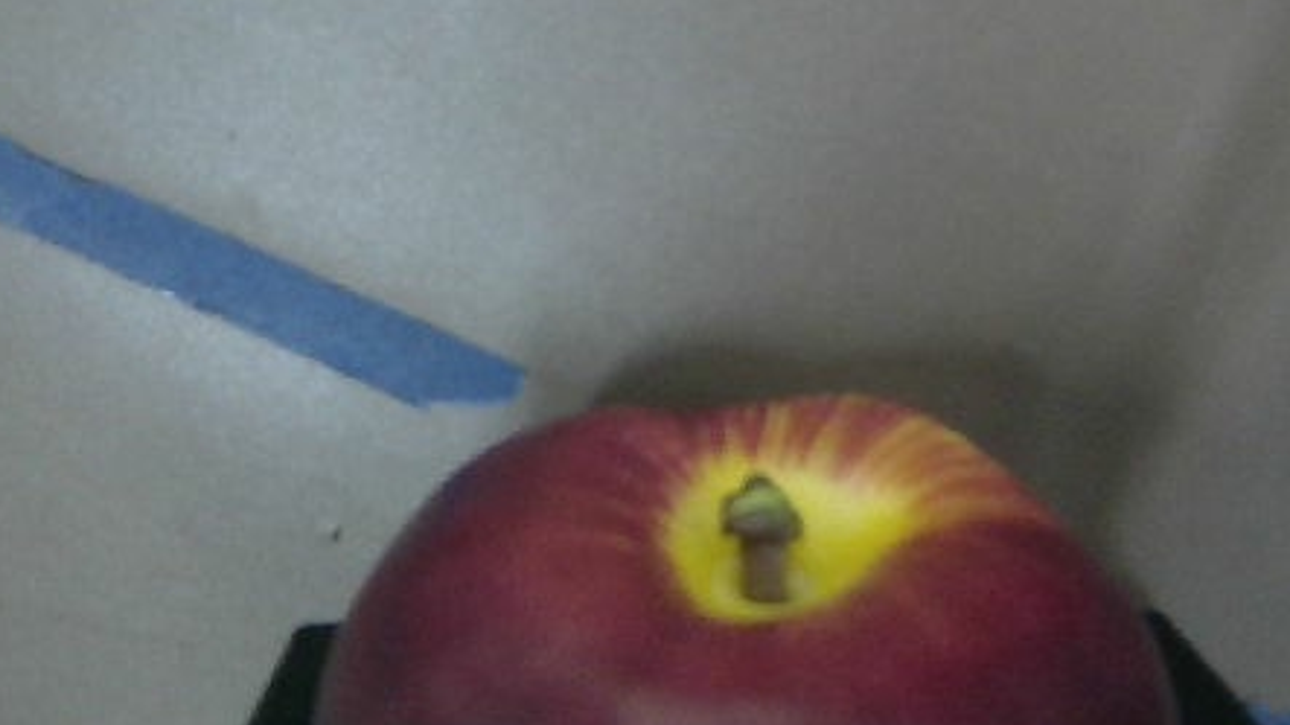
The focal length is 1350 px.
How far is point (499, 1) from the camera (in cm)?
14.0
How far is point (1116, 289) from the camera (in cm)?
13.5
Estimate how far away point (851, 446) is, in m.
0.131
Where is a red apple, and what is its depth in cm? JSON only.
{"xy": [764, 639], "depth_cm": 11.0}
